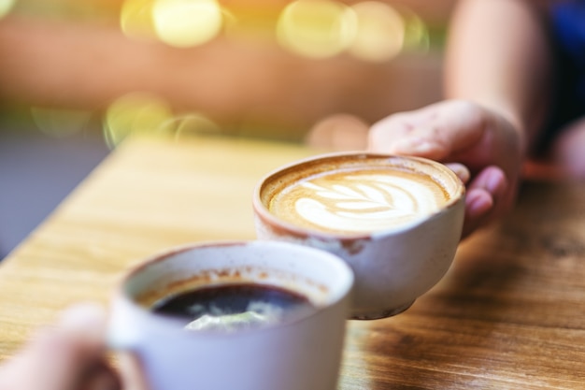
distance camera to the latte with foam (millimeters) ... 510
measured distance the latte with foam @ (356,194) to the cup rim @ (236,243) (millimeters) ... 85
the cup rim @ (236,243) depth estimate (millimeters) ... 446
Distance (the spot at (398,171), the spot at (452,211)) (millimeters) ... 72
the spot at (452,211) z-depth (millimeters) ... 462
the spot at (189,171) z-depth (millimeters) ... 757
